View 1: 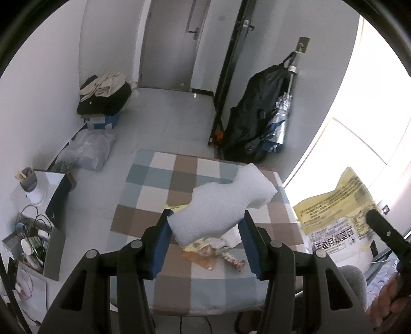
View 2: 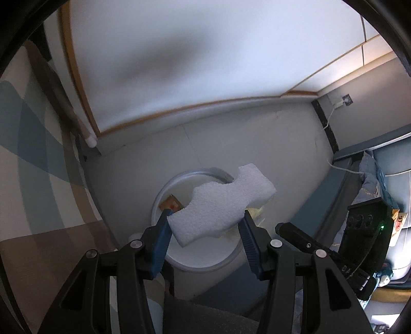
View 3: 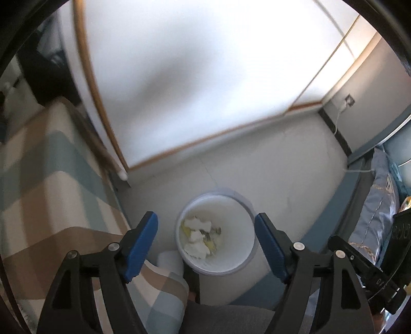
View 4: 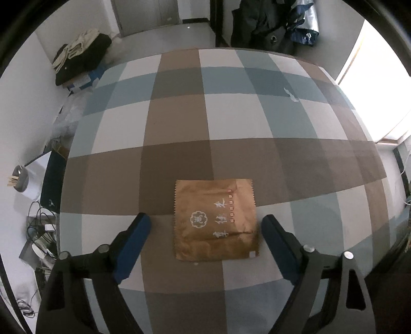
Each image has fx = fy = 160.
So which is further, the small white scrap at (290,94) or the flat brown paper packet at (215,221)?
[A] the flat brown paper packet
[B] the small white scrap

B

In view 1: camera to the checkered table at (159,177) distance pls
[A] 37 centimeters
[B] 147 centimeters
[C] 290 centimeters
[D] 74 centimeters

A

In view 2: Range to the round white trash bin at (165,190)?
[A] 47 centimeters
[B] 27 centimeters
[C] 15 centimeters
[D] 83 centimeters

B

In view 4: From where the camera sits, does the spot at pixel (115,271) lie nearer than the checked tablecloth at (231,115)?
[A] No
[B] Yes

B

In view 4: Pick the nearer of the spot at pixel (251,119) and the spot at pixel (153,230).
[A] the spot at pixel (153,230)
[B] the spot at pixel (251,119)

A

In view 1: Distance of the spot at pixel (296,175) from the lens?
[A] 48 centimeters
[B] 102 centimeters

A

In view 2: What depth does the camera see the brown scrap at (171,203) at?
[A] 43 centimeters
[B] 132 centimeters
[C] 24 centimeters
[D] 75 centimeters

A

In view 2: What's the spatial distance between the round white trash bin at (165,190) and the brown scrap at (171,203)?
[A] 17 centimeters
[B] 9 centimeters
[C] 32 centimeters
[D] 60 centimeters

A

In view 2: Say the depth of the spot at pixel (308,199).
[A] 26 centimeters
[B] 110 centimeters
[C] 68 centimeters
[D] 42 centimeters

C

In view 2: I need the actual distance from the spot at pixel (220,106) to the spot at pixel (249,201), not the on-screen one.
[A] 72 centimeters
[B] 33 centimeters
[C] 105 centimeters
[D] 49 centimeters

D

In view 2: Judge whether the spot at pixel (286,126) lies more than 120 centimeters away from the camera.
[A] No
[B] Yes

A

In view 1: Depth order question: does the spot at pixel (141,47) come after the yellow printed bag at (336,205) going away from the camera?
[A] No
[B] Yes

B

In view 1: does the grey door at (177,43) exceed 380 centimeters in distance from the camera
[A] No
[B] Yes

A

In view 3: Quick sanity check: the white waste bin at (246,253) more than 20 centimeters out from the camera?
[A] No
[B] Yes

B

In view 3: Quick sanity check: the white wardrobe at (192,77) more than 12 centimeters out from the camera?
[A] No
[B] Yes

B

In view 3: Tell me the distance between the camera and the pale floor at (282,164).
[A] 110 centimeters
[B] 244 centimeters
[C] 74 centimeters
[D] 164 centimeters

C

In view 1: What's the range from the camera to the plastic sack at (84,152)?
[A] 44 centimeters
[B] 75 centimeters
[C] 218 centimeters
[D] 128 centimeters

B

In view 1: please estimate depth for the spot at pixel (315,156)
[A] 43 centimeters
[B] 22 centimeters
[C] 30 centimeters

A

